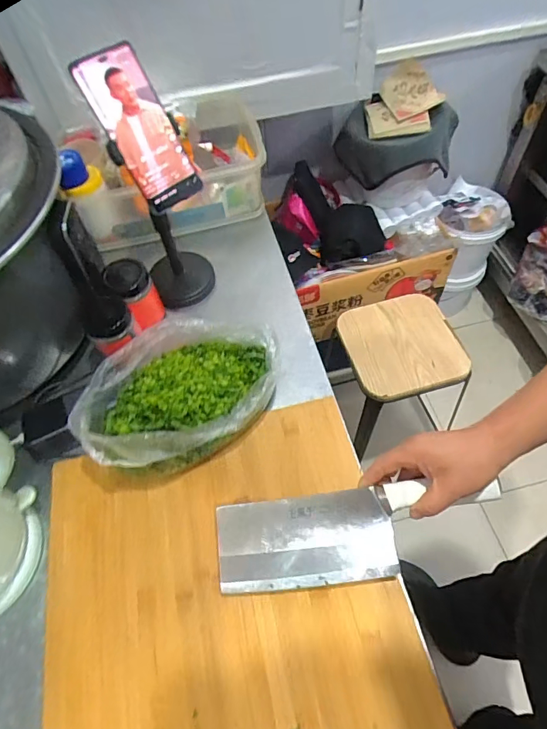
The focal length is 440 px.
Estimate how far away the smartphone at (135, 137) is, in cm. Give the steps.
Edges: (97, 52), (179, 203)
Physical span parallel to the image plane ≈ 19.5 cm
Apparent span = √((179 - 97)² + (203 - 52)²) = 172 px
Depth = focal length · physical span / apparent span = 440 · 19.5 / 172 = 49.9 cm
